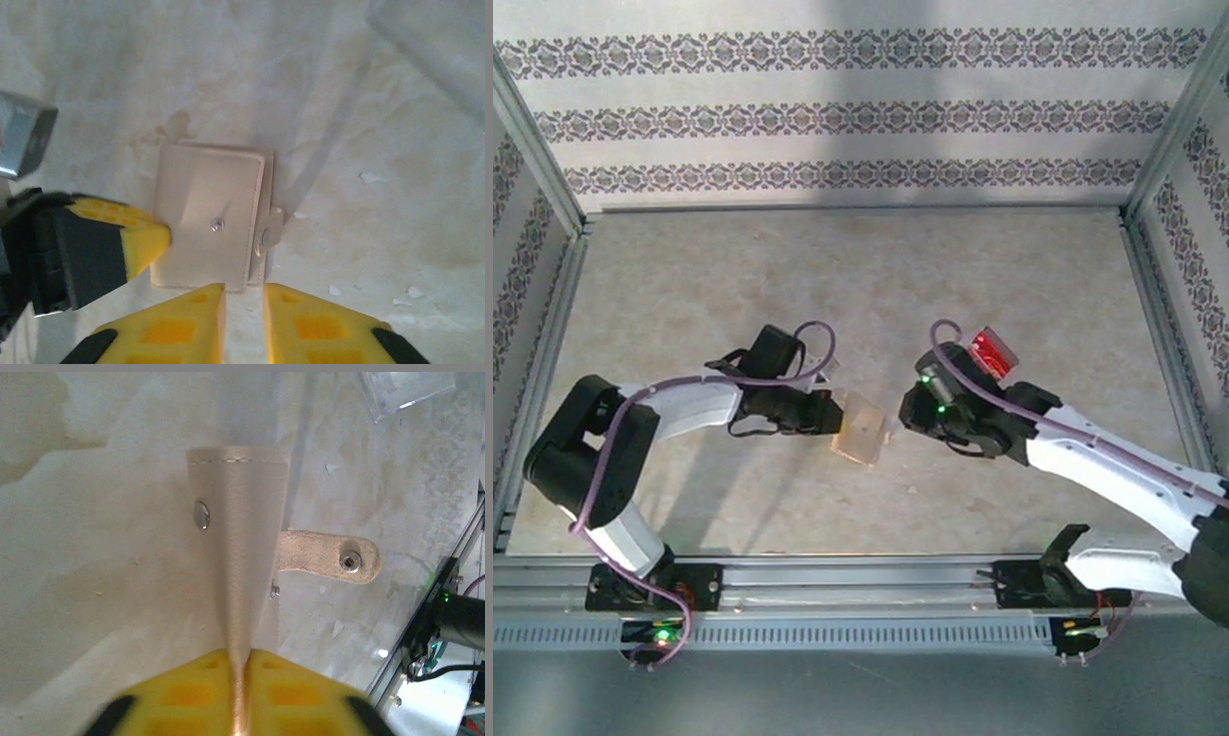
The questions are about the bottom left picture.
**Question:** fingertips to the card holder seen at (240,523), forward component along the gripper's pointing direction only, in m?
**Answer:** 0.007 m along the approach axis.

